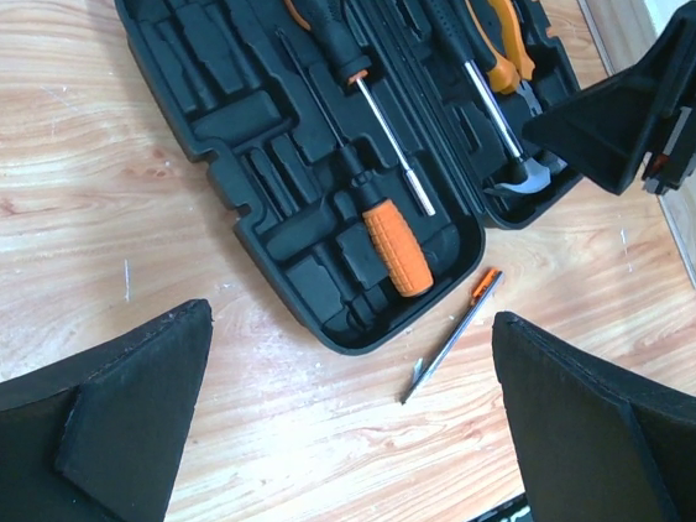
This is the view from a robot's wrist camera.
Of the spot at pixel x=48, y=359 and the spot at pixel x=674, y=250, the camera is farther from the spot at pixel x=674, y=250.
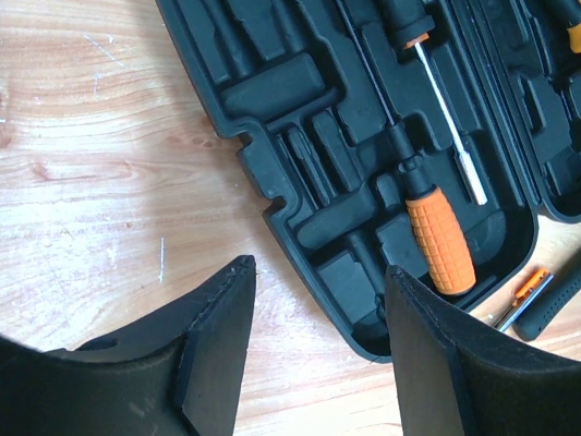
Of the spot at pixel x=254, y=134 and the spot at pixel x=222, y=253, the camera is farther from the spot at pixel x=222, y=253.
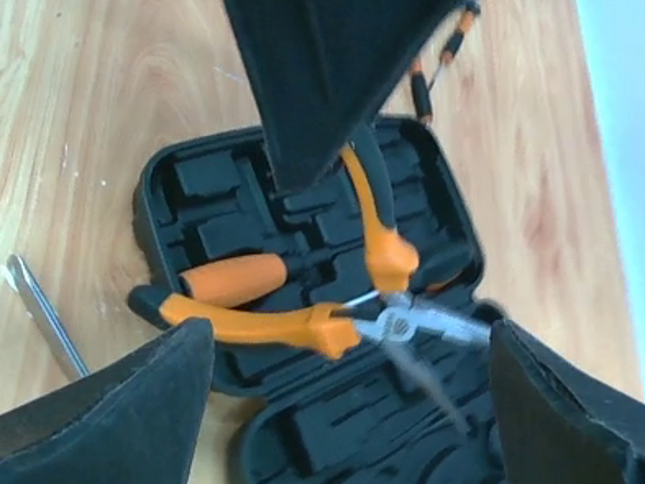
Of the spot at pixel x=240, y=465 and the spot at pixel x=547, y=122, the camera is farther from the spot at pixel x=547, y=122.
